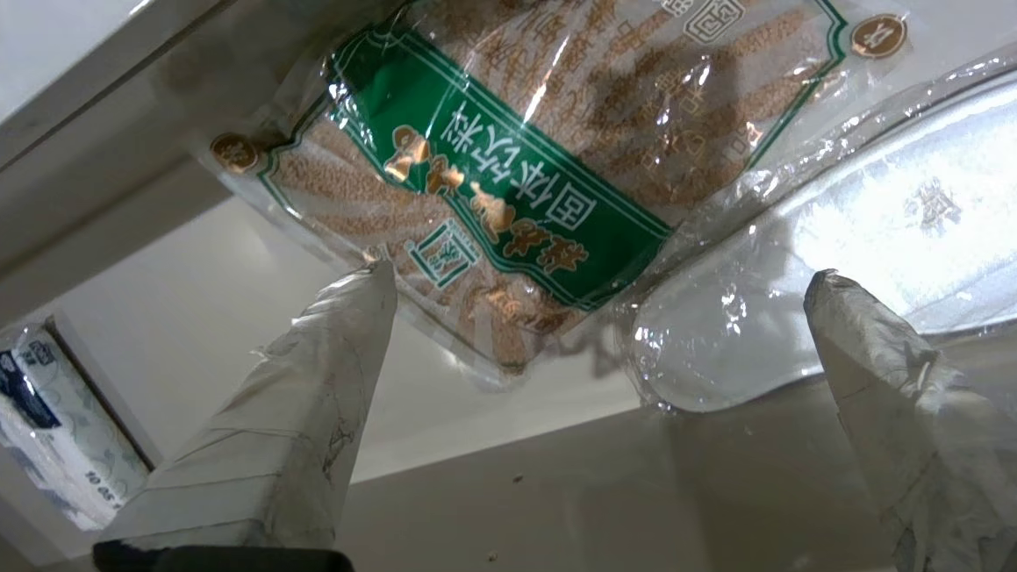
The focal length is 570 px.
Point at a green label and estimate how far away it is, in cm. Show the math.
Location: (559, 229)
Edge pixels: (333, 56), (629, 283)
Apparent size = √((629 - 333)² + (283 - 56)²) = 373 px
Real size ≈ 17.5 cm
Depth = focal length × real size / apparent size = 570 × 17.5 / 373 = 26.7 cm
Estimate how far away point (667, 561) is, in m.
0.268
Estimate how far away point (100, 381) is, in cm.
45.8
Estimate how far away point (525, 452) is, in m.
0.386
